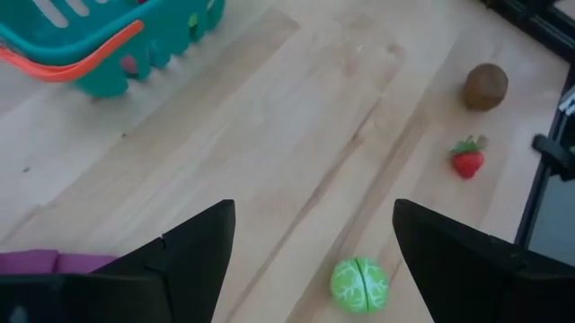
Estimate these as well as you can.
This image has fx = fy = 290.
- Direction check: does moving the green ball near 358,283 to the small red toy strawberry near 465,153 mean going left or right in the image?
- Right
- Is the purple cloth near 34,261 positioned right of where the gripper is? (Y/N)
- N
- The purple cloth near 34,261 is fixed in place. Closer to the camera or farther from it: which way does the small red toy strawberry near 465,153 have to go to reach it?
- Closer
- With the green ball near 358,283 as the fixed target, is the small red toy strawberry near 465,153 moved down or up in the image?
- Down
